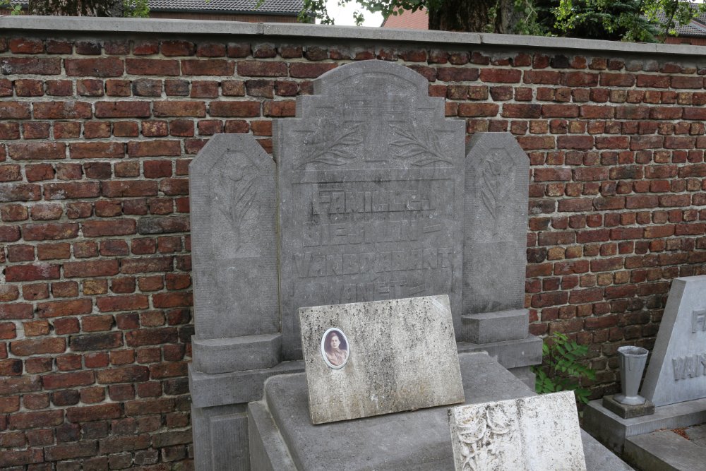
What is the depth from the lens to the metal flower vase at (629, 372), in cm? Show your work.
Edge pixels: (633, 345), (630, 405)
Real size across the line of sight ~ 34.0 cm
Apparent size = sqrt((633 - 630)**2 + (405 - 345)**2) = 60 px
Focal length ~ 580 px
Distance from the camera = focal length * real size / apparent size = 580 * 34.0 / 60 = 328.7 cm
